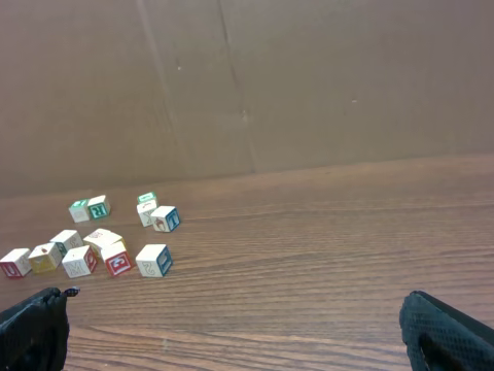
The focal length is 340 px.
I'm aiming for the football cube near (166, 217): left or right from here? Left.
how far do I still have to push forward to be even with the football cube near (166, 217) ~14.5 inches.
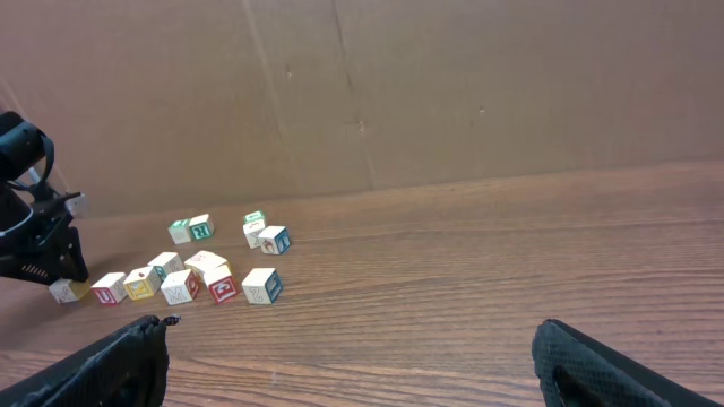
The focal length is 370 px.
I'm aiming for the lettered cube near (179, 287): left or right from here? Left.
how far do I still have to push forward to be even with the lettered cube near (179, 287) ~11.5 inches.
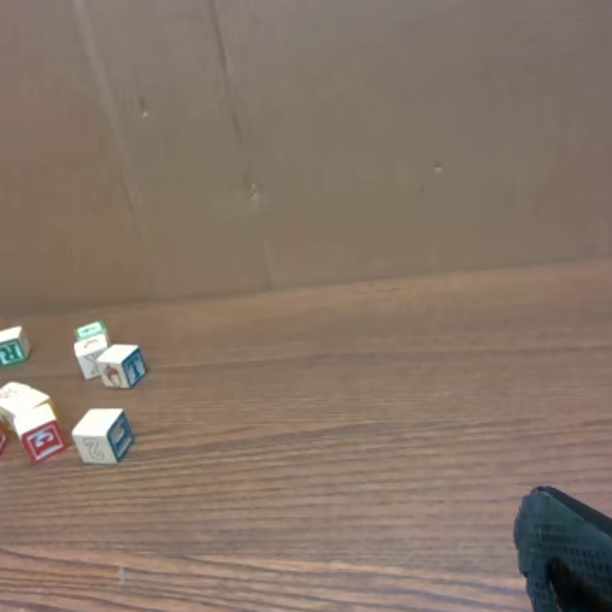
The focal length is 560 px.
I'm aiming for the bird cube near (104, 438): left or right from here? Left.
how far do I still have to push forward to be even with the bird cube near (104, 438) ~10.4 inches.
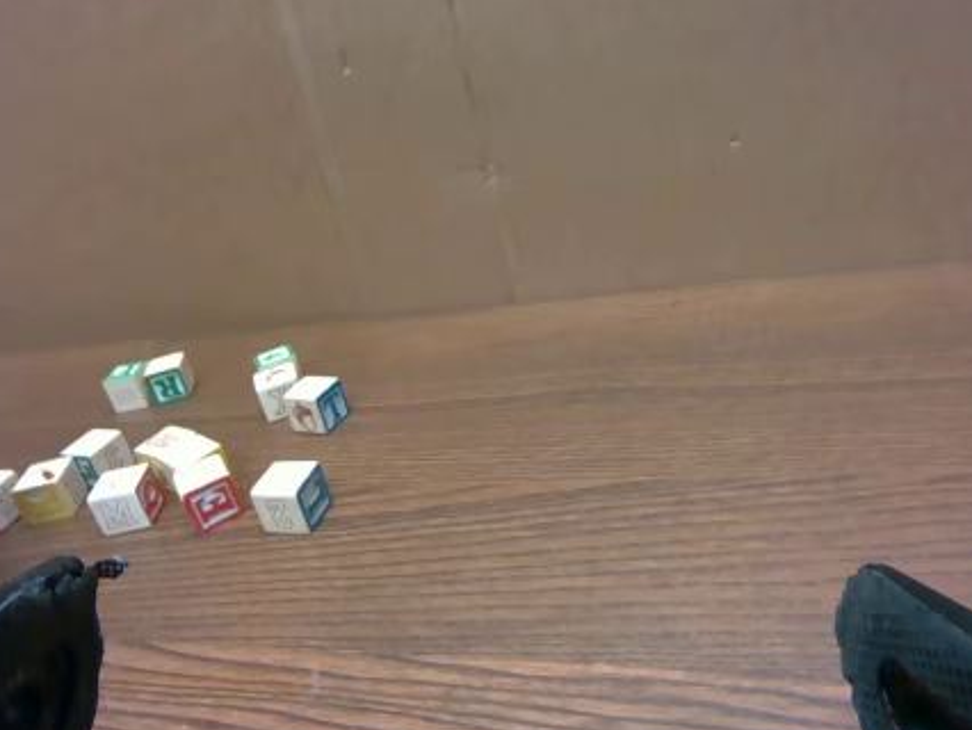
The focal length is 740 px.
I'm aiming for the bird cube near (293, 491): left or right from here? Left.
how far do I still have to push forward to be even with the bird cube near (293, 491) ~10.5 inches.
